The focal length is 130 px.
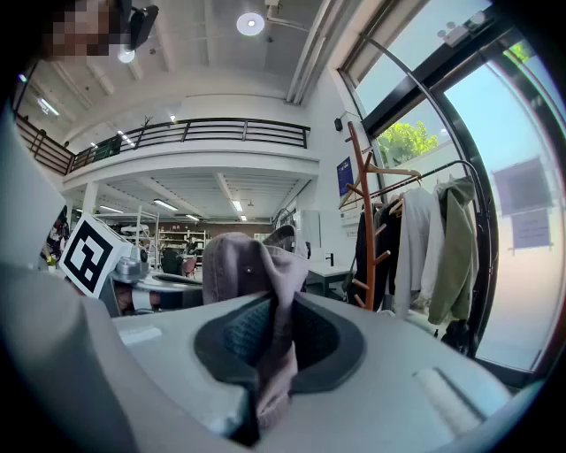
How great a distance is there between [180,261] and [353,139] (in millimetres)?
3167

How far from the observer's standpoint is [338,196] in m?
1.704

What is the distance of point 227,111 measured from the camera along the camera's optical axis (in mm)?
2237

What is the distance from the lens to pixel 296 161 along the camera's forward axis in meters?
2.169

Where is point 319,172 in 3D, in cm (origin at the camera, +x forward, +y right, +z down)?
(219.3, 61.9, -96.6)

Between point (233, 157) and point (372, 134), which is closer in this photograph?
point (372, 134)

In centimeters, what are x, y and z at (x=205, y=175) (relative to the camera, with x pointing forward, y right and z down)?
(264.2, -176.5, -116.4)

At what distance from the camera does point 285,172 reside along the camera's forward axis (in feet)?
7.111

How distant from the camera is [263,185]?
3.266 meters

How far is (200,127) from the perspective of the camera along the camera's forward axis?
206.3 cm

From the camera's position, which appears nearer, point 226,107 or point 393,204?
point 393,204

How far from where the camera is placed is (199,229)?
4568 mm

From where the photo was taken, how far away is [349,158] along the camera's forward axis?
55.83 inches

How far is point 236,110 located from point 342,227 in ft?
10.537

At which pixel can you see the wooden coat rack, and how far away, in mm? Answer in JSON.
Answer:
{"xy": [368, 212], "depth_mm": 482}

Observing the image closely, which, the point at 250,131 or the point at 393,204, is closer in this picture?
the point at 393,204

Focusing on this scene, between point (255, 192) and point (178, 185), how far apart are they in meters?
2.108

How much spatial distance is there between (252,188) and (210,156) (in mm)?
1564
